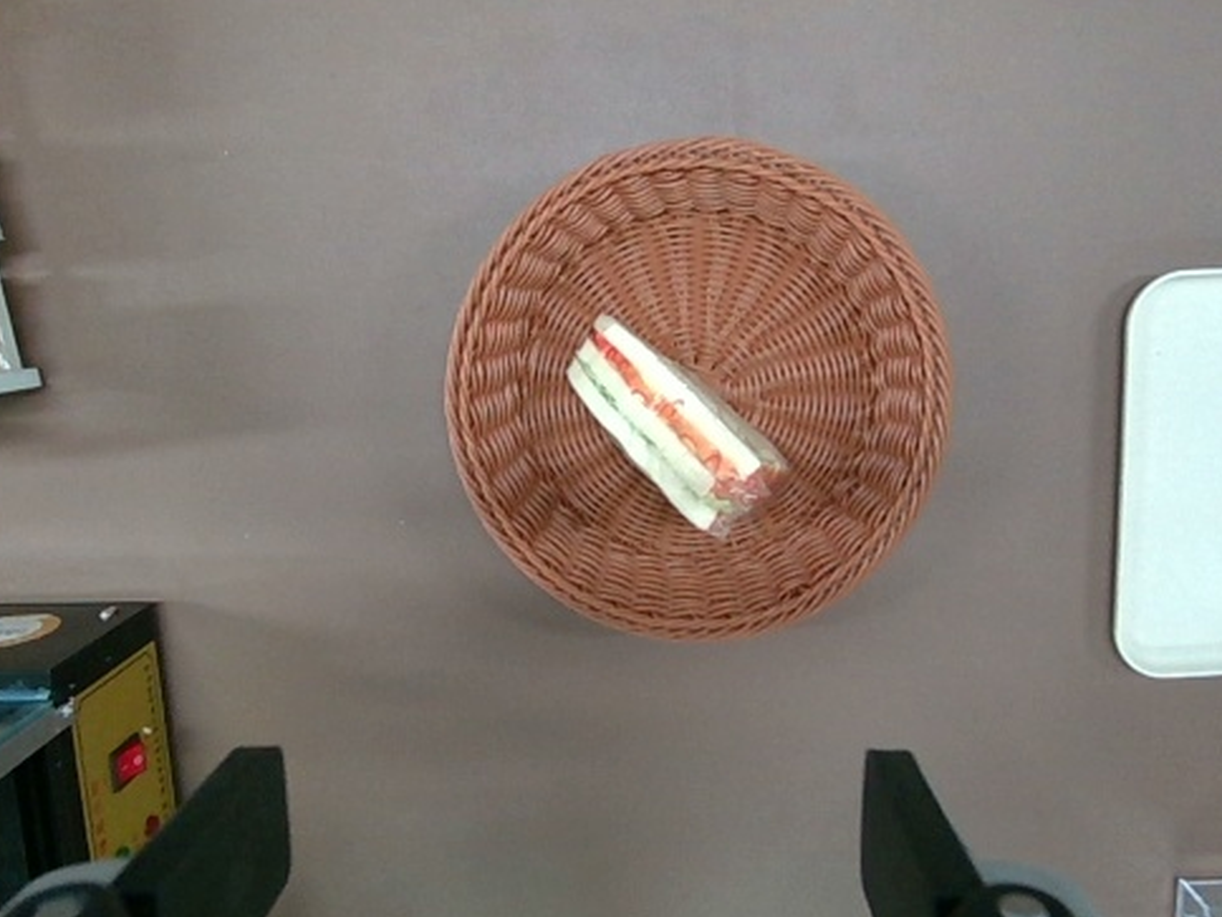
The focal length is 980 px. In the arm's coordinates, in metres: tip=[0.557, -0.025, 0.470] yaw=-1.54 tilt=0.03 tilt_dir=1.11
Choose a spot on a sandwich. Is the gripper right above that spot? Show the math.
Sandwich: pixel (677, 425)
Going straight down, the gripper lands at: (647, 444)
Offset right in the picture ≈ 0.016 m
Offset up in the picture ≈ 0.012 m
Picture right, in the arm's axes = (cos(yaw), sin(yaw)) = (cos(-1.54), sin(-1.54)) = (0.031, -1.000)
Picture up, in the arm's axes = (-sin(yaw), cos(yaw)) = (1.000, 0.031)
Move = offset right × picture right + offset up × picture up = 0.016 × (0.031, -1.000) + 0.012 × (1.000, 0.031) = (0.012, -0.016) m
Goal = tip + move = (0.557, -0.025) + (0.012, -0.016) = (0.569, -0.041) m
Length of the move = √(0.012² + (-0.016)²) = 0.02000 m
Lined up (within 0.02 m)? 0.02000 ≥ 0.02, so no
